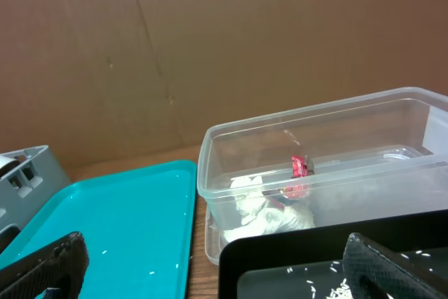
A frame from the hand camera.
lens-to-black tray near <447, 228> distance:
26.1 cm
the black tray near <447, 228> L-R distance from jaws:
22.8 cm right
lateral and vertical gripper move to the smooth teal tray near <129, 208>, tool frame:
15.1 cm left; 21.8 cm down
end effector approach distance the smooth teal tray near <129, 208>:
31.0 cm
